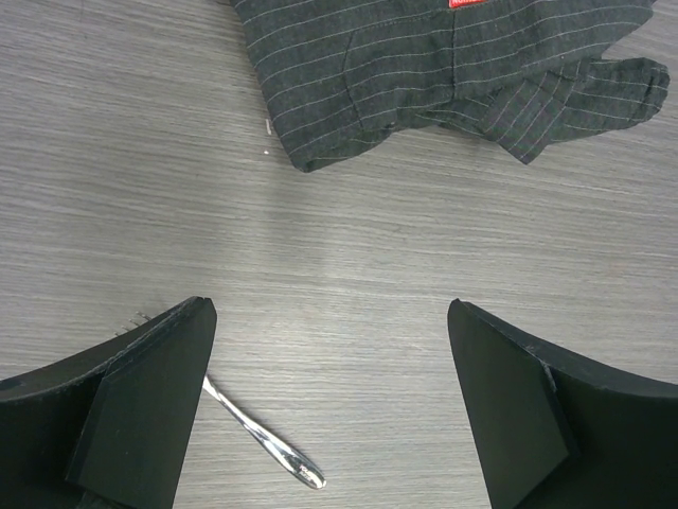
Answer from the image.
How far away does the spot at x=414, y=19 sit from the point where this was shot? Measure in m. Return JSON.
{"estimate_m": 0.253}
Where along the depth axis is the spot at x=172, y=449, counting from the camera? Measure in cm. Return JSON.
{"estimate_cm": 11.1}
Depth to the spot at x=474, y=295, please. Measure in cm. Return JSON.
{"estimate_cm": 33.8}
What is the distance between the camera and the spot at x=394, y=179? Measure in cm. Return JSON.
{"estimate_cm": 31.5}
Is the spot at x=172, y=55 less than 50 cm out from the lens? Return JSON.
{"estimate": true}
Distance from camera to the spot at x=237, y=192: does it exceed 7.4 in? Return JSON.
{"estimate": true}
